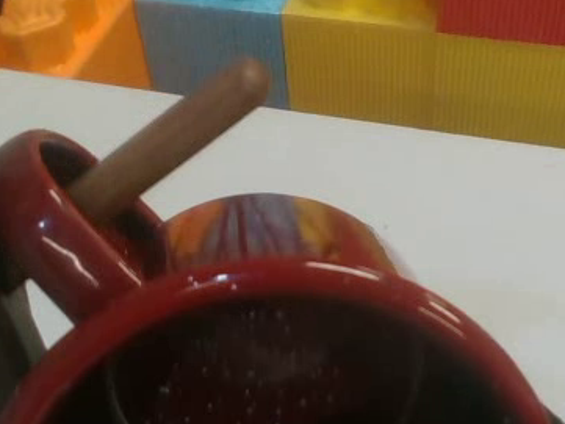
### What's the depth of the spot at pixel (507,338) in this frame? I need it in cm. A rough figure will do. Leave out the unit.
51

### Give me the depth of the spot at pixel (340,280). I need it in cm. A rough figure will do. Leave out the unit.
14

### Please report the distance between the lens and the spot at pixel (111,21). I need it in cm. A rough figure will do. Leave out the unit.
96

